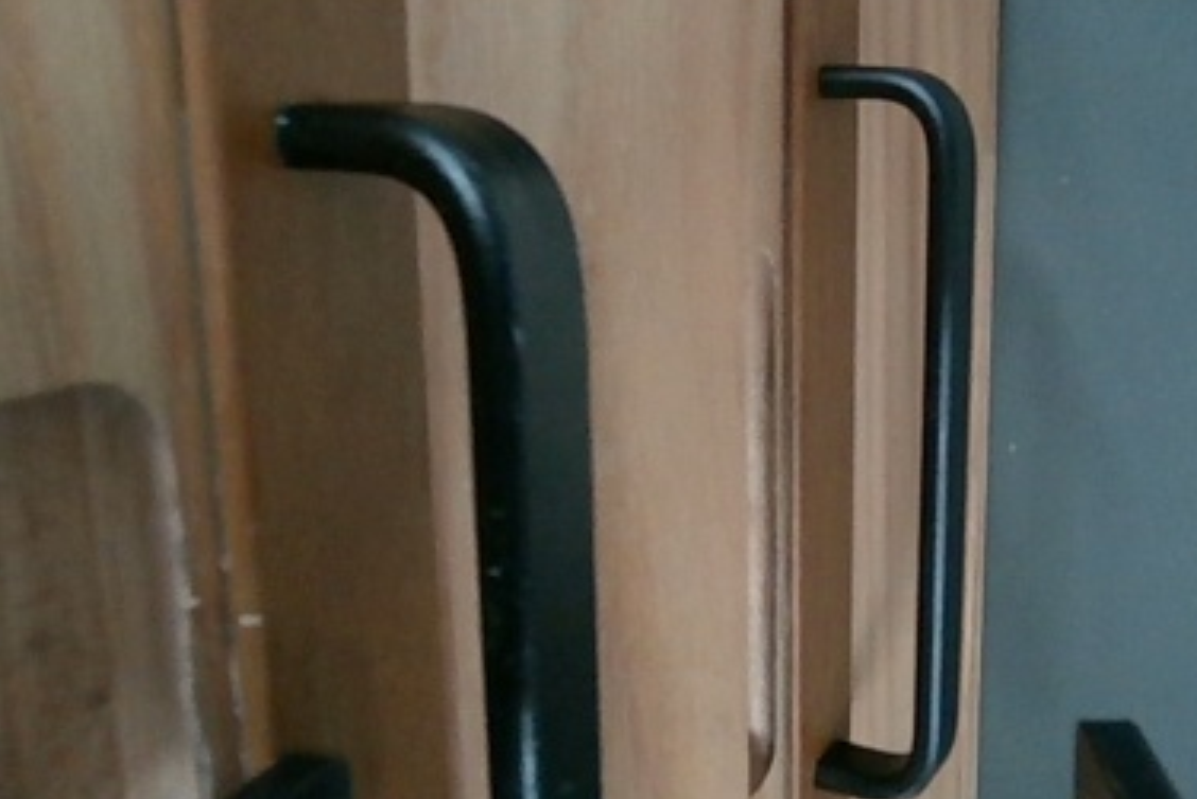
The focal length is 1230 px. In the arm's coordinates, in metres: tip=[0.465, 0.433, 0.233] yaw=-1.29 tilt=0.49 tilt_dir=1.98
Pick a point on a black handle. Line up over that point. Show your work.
Black handle: at (848, 768)
Spot straight below the gripper: (699, 743)
Gap right in the image ≈ -0.035 m, after correcting for the viewing angle (in raw pixels, the point is right of the landing spot)
Gap up in the image ≈ -0.079 m
Image right, in the arm's axes = (cos(yaw), sin(yaw)) = (cos(-1.29), sin(-1.29)) = (0.277, -0.961)
Image up, in the arm's axes = (-sin(yaw), cos(yaw)) = (0.961, 0.277)
Move = gap right × image right + gap up × image up = -0.035 × (0.277, -0.961) + (-0.079) × (0.961, 0.277) = (-0.086, 0.012) m
Target = tip + move = (0.465, 0.433) + (-0.086, 0.012) = (0.379, 0.445) m
Length of the move = √((-0.086)² + 0.012²) = 0.087 m
Lined up before moving (within 0.02 m)? 0.087 ≥ 0.02, so no
